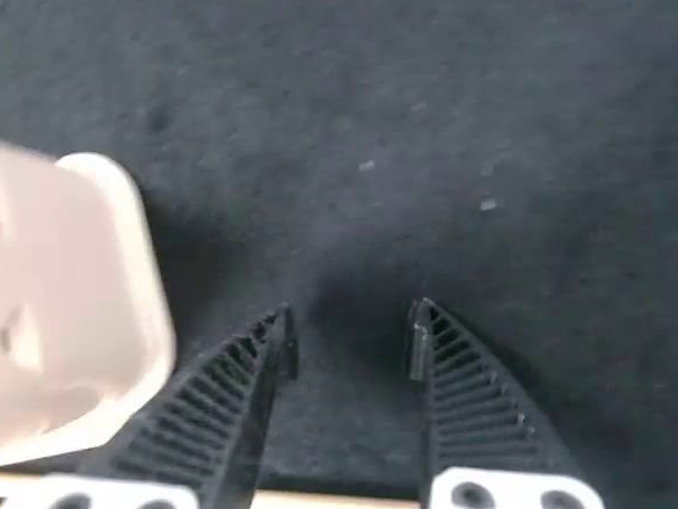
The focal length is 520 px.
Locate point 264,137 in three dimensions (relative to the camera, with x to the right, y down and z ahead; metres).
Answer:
(-0.020, -0.031, 0.140)

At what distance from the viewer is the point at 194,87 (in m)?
0.146

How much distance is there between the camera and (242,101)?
0.466 ft

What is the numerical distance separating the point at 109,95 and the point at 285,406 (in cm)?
10.3

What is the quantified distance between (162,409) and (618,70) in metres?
0.118

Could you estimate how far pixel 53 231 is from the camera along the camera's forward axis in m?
0.132

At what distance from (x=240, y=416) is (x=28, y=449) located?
10.1 centimetres

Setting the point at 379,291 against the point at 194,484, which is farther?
the point at 379,291

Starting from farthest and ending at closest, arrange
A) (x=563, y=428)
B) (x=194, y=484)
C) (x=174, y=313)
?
(x=174, y=313) > (x=563, y=428) > (x=194, y=484)

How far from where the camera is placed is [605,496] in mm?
117

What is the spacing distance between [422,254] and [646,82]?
61mm

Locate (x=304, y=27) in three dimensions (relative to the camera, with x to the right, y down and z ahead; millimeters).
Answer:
(-9, -59, 138)

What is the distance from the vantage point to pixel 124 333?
14.4 cm

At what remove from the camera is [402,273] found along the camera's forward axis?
130mm

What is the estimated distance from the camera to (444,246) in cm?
12.7

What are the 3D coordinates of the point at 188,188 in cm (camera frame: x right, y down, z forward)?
(-4.2, -1.8, 14.6)

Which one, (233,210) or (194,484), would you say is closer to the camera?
(194,484)

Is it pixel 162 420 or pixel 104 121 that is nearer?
pixel 162 420

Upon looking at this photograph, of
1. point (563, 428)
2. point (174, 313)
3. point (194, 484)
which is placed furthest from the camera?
point (174, 313)

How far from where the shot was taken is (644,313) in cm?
11.6

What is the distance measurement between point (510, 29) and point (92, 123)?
0.118 m

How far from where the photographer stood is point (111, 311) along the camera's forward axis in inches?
5.60

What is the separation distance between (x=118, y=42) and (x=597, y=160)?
0.133 metres
